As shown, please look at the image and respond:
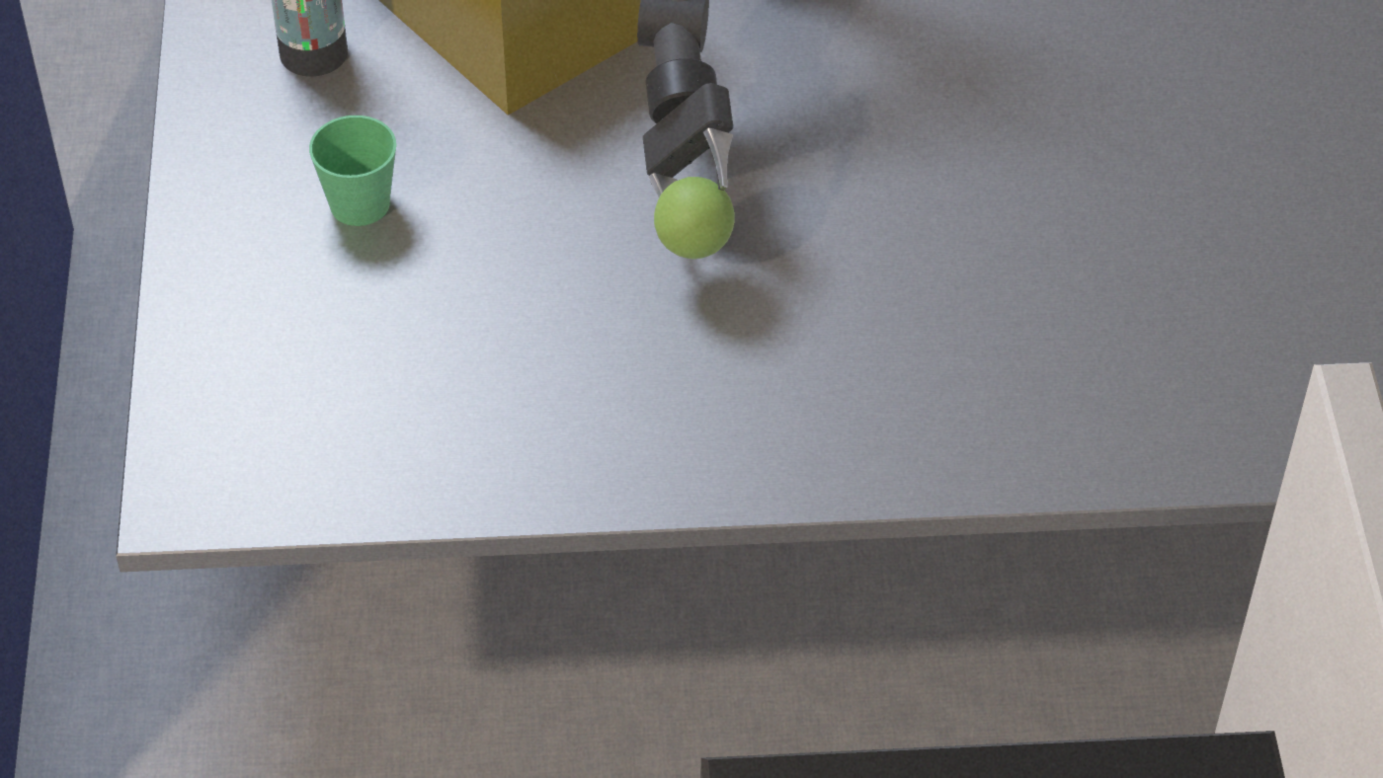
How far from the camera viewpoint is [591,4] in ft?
10.06

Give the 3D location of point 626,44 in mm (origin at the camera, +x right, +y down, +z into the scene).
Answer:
(-72, -382, 3155)

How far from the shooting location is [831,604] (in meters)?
3.44

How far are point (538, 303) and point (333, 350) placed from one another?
21.5cm

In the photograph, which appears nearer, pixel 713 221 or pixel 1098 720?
pixel 713 221

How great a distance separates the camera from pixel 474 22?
119.54 inches

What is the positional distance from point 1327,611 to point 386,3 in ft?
4.53

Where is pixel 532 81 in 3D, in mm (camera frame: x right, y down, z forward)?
(-172, -334, 3082)

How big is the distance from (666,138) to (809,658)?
75.5 centimetres

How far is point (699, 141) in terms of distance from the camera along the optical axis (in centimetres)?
289.9

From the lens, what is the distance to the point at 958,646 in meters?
3.40

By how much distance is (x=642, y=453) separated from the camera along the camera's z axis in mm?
2791

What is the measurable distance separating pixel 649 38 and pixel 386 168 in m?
0.31

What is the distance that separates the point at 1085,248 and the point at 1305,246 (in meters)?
0.23

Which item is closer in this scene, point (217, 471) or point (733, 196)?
point (217, 471)

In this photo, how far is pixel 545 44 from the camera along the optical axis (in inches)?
120.38

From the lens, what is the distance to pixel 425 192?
9.893 feet

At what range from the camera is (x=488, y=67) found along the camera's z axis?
306.7 centimetres

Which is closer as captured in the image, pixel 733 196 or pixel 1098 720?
pixel 733 196

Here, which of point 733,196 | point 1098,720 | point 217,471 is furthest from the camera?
point 1098,720

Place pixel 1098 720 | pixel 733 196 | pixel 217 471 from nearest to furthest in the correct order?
pixel 217 471, pixel 733 196, pixel 1098 720

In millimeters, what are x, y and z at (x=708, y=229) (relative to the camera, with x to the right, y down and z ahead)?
(17, -160, 2846)

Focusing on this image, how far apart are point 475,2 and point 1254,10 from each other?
884mm
